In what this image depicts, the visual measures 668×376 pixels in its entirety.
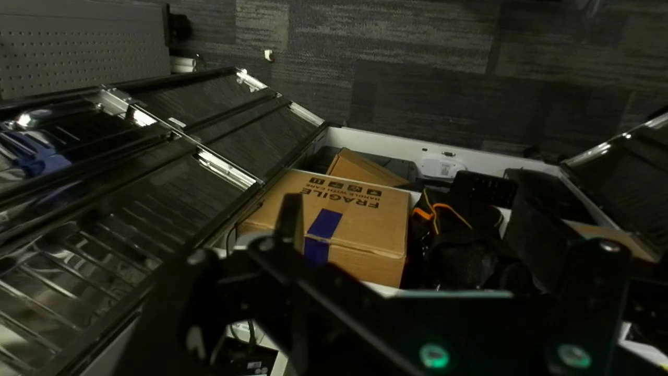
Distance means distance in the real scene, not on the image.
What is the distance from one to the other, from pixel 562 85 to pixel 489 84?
0.762 feet

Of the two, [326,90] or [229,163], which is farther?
[326,90]

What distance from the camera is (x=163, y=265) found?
0.552m

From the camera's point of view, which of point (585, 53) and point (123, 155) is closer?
point (123, 155)

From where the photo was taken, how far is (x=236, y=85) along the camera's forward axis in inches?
47.11

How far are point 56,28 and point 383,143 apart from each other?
3.284 feet

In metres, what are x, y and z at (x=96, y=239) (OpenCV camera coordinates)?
(-0.335, 0.070, 0.539)

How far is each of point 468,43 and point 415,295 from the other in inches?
54.89

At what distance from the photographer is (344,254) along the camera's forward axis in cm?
72.3

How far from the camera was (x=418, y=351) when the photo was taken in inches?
2.68

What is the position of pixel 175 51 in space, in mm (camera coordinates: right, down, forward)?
(-648, -561, 1555)

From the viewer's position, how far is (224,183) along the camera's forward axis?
0.785 metres

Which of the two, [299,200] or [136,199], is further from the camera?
[136,199]

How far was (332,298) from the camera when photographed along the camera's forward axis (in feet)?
0.277

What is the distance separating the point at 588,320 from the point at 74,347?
0.474m

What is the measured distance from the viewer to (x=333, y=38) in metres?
1.396

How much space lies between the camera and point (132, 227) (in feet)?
1.918
